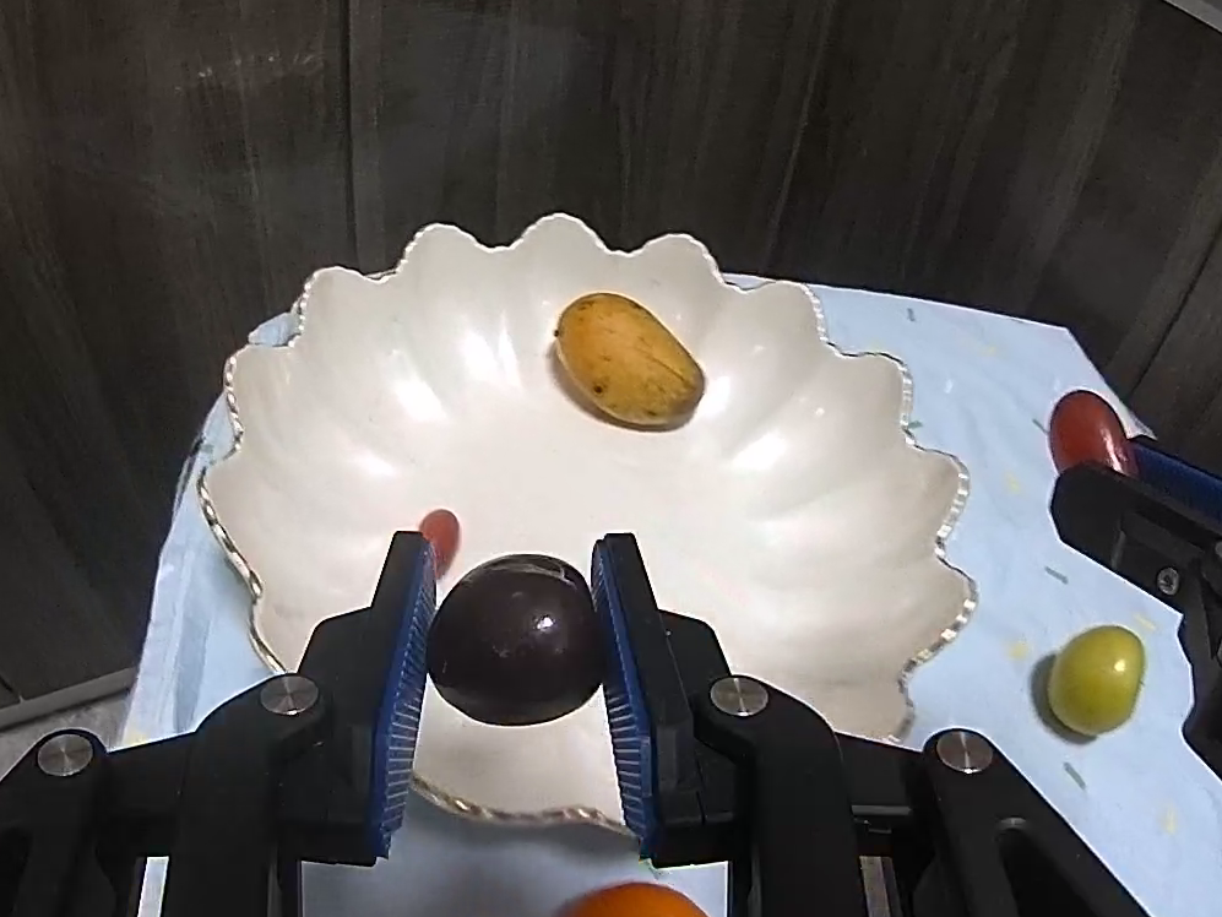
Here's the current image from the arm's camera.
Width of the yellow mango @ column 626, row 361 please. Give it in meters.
Just about 0.052 meters.
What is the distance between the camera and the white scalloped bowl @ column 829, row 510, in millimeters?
That's 303 millimeters.
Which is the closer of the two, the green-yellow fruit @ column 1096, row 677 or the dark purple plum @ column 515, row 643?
Looks like the dark purple plum.
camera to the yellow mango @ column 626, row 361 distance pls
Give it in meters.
The camera is 0.333 meters from the yellow mango @ column 626, row 361.
